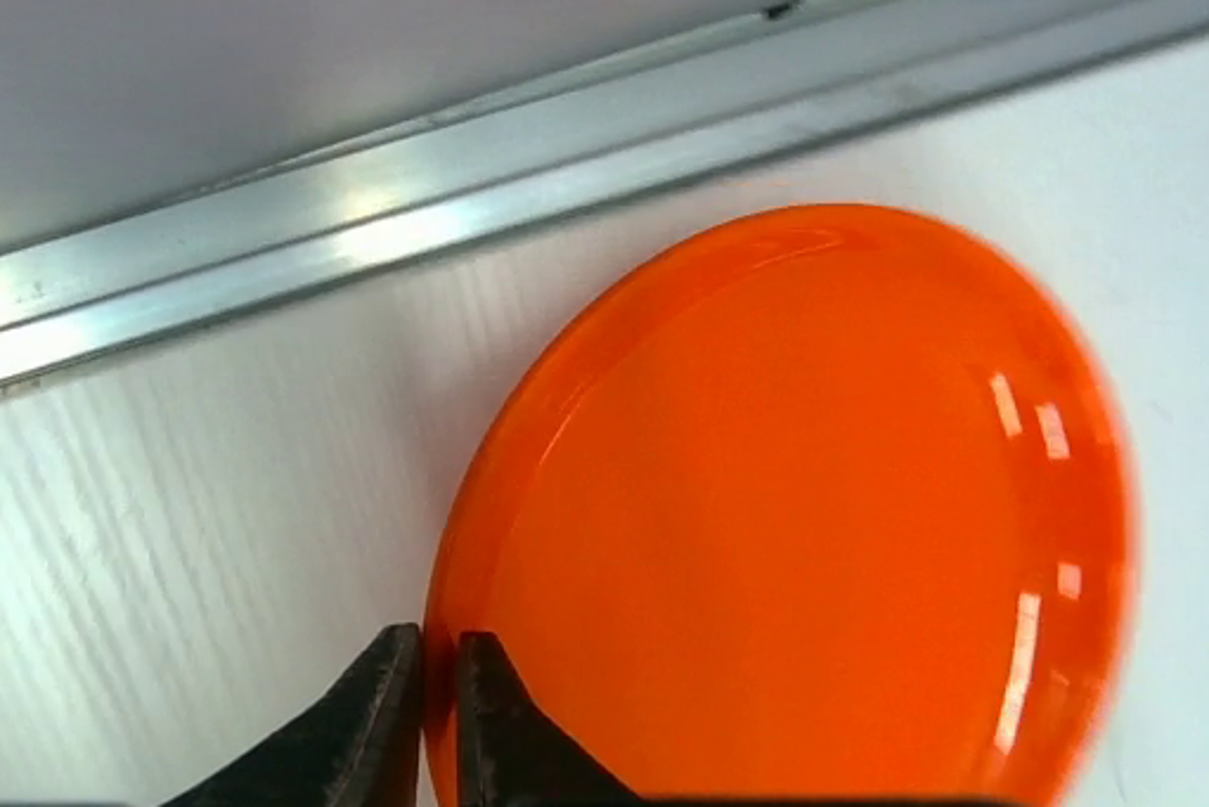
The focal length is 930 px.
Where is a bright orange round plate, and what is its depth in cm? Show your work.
Pixel: (786, 533)
Opposite edges: (451, 521), (1127, 502)
Apparent size = √((1127 − 451)² + (521 − 502)²) = 676 px
Real size ≈ 13.6 cm
Depth = focal length × real size / apparent size = 930 × 13.6 / 676 = 18.7 cm
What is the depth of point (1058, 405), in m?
0.183
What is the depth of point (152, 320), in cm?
17.6
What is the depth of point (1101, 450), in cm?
18.3
